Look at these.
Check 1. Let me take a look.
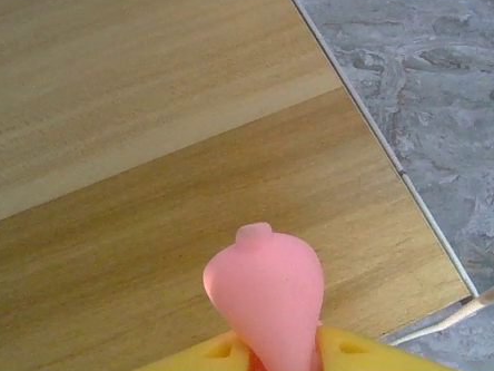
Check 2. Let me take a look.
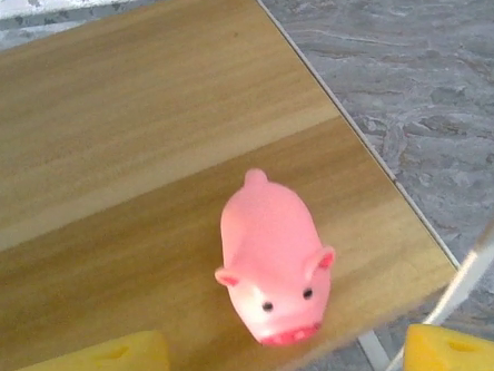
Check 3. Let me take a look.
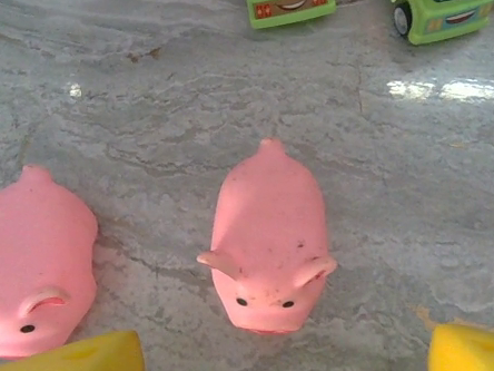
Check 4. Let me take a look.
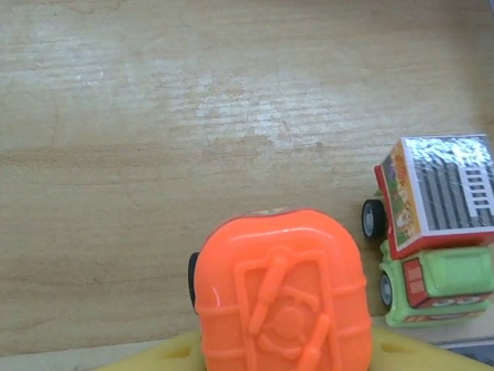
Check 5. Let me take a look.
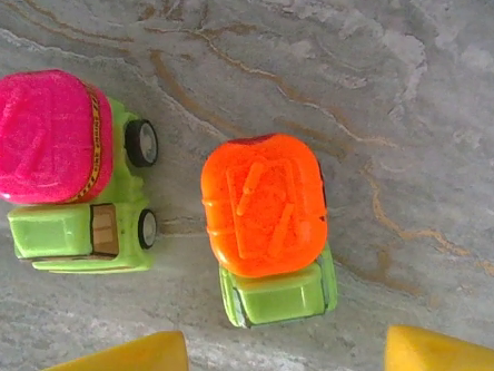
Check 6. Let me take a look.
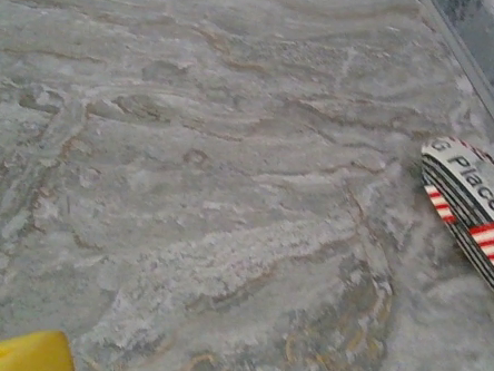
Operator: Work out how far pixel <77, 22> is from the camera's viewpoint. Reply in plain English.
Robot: I'd estimate 32.8cm.
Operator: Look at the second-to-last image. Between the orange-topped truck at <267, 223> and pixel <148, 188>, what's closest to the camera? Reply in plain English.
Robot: Looks like the orange-topped truck at <267, 223>.
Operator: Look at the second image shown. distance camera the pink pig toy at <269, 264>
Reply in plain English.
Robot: It's roughly 11.8cm from the lens.
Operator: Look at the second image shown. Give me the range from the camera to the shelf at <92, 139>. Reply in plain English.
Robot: It's 18.7cm away.
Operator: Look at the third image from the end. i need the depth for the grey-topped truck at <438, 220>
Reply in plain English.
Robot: Somewhere near 10.7cm.
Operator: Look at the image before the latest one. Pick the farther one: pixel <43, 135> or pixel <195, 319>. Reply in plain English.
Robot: I think pixel <195, 319>.
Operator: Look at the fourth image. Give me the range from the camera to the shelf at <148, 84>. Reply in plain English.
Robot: Maybe 16.3cm.
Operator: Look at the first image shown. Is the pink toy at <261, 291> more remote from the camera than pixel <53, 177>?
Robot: no
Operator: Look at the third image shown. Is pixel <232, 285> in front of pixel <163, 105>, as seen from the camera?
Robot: yes
